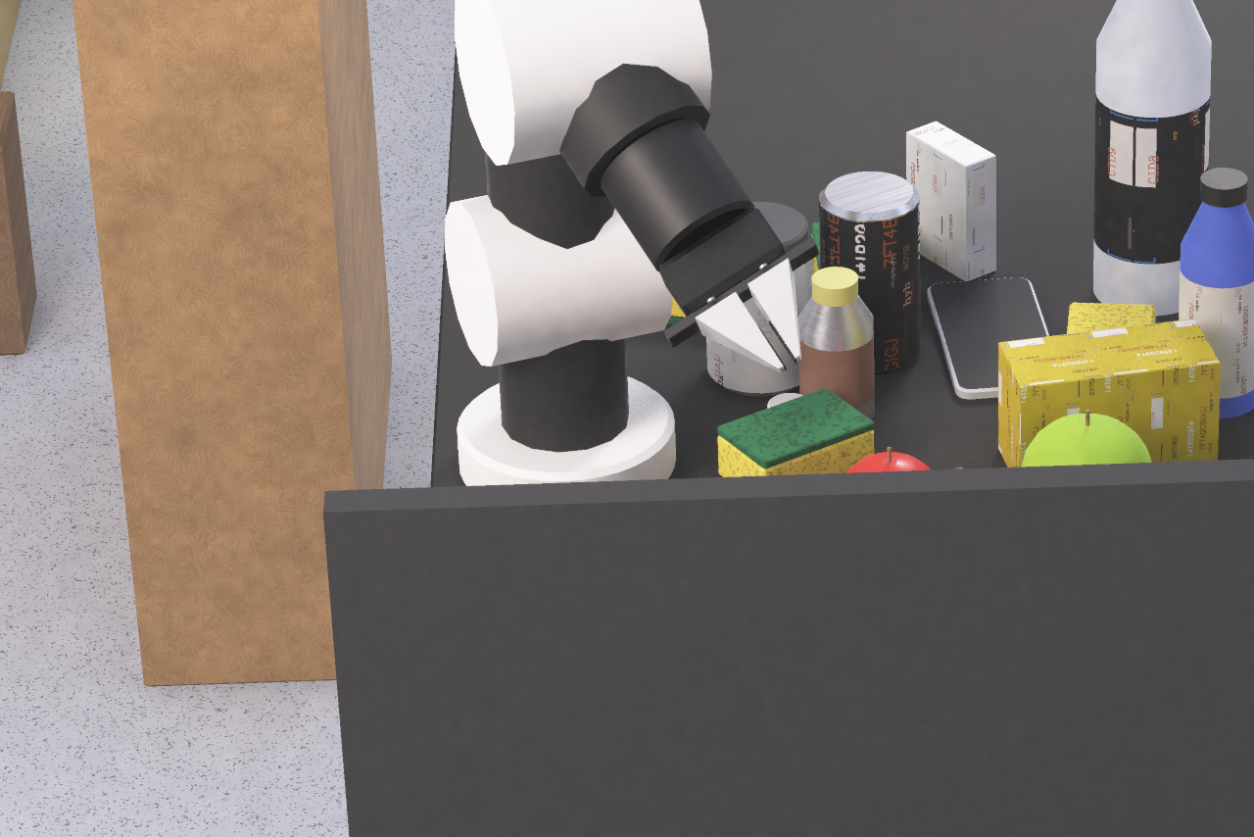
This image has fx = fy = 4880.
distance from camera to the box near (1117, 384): 3.07 m
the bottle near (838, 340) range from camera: 3.14 m
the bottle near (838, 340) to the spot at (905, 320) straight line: 0.09 m
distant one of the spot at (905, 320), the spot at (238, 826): the spot at (238, 826)
